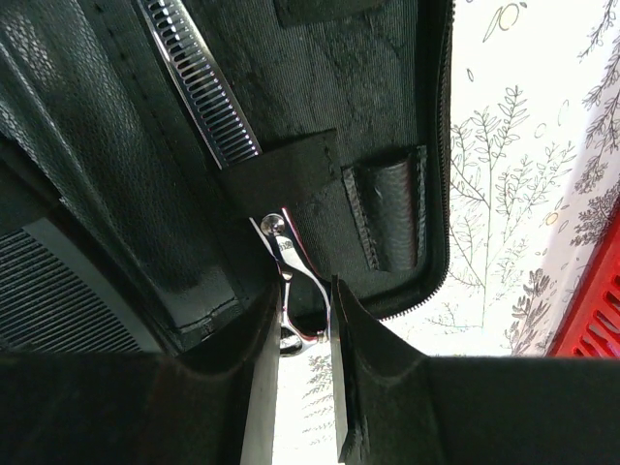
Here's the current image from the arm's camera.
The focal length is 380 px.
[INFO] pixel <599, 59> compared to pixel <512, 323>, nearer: pixel <599, 59>
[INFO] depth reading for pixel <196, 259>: 133mm
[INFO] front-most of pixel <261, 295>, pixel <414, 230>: pixel <261, 295>
